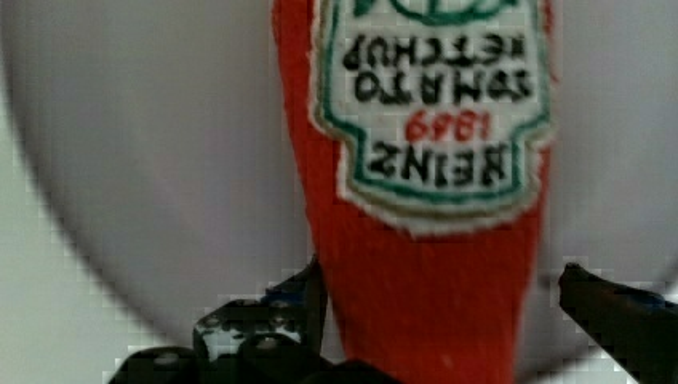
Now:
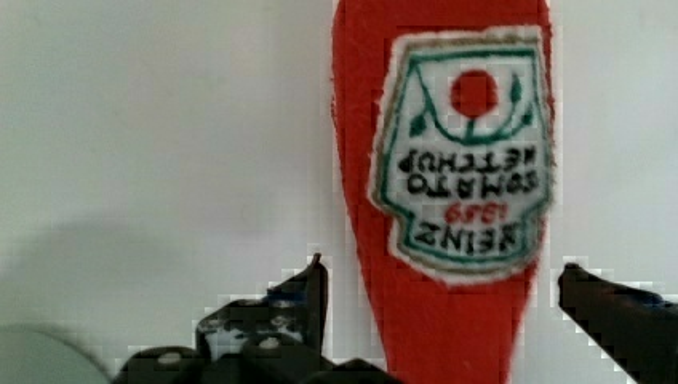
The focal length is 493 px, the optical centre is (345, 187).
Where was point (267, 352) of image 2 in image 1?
on the gripper
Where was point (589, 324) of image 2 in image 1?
on the gripper
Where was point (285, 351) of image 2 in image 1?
on the gripper
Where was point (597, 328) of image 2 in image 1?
on the gripper
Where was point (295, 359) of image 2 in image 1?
on the gripper
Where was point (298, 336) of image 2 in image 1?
on the gripper
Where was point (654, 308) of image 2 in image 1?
on the gripper
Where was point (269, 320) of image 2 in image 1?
on the gripper
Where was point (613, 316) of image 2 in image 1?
on the gripper
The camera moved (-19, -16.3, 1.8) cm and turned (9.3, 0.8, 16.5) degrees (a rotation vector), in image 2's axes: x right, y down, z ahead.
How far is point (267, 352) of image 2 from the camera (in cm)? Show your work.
Same point in image 1: it moves with the camera, so can't triangulate
Depth ≈ 9.9 cm
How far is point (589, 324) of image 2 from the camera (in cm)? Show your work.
Same point in image 1: it moves with the camera, so can't triangulate
Depth ≈ 15.3 cm
